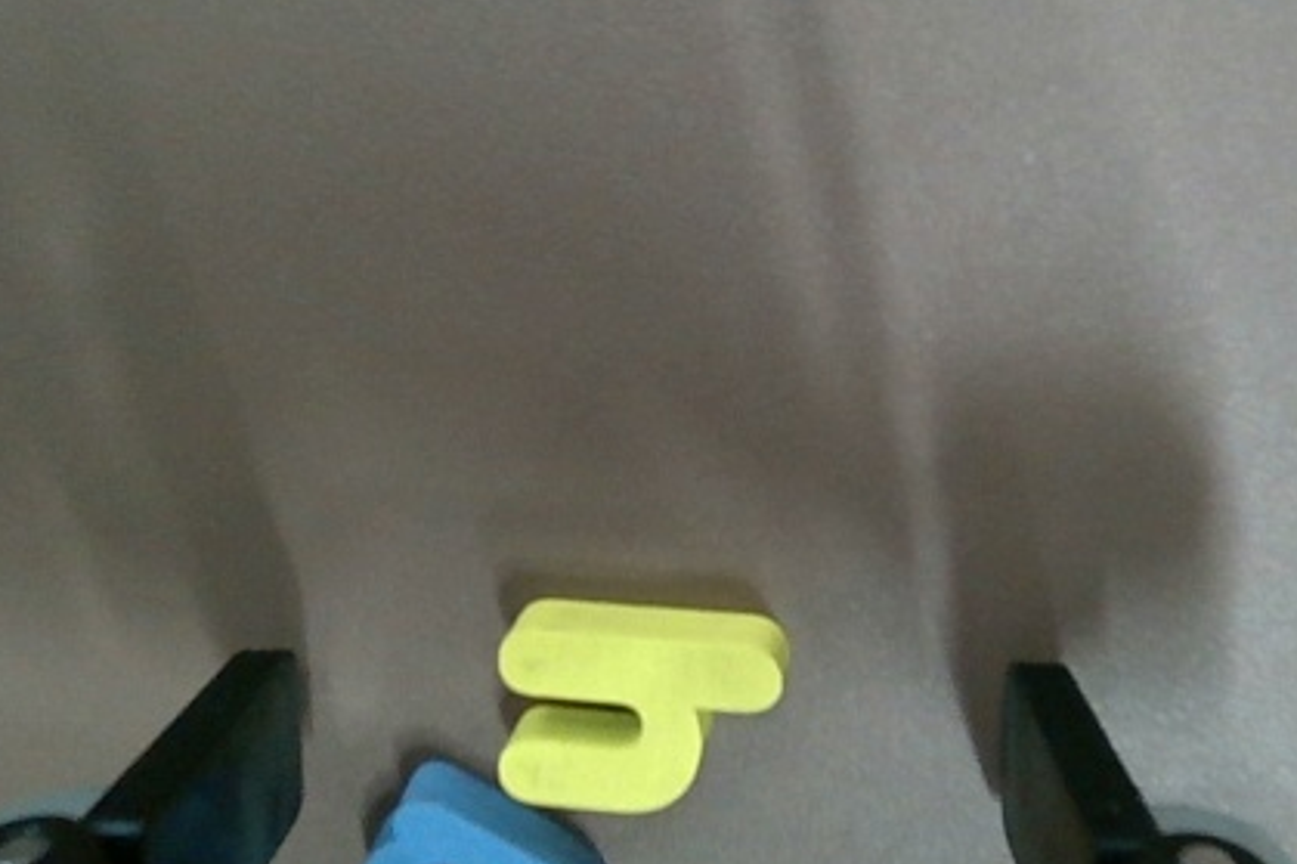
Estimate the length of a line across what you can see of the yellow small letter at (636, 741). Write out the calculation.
Actual size ~ 2.5 cm
Edges: (630, 817), (647, 604)
Size in pixels = sqrt((647 - 630)**2 + (817 - 604)**2) = 214 px
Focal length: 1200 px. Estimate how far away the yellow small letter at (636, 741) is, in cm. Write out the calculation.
Distance from the camera = focal length * actual size / size in pixels = 1200 * 2.5 / 214 = 14.0 cm
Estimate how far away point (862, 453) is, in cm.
14.0
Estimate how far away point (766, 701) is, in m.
0.14
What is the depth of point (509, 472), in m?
0.14
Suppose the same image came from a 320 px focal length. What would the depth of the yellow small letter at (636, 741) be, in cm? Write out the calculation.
Distance from the camera = focal length * actual size / size in pixels = 320 * 2.5 / 214 = 3.7 cm
